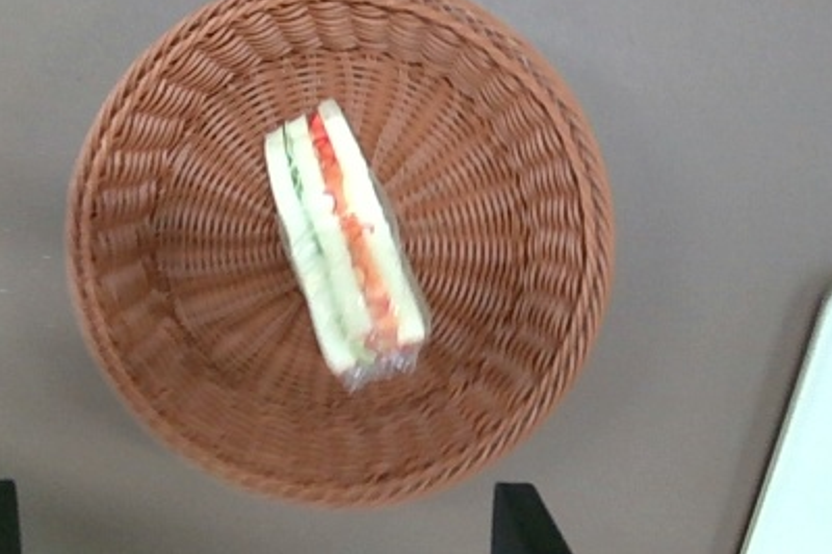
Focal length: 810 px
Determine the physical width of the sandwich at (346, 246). 5.2cm
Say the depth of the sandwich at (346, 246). 38.9cm
